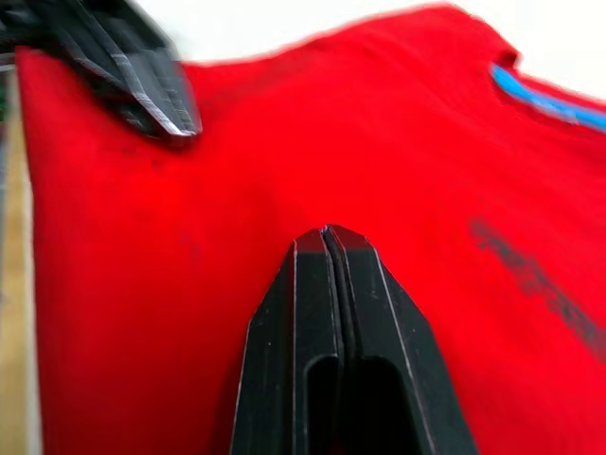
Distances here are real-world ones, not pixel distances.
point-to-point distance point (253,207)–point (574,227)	0.095 metres
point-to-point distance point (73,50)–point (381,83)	0.121 metres
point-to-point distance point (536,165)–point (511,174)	0.015 metres
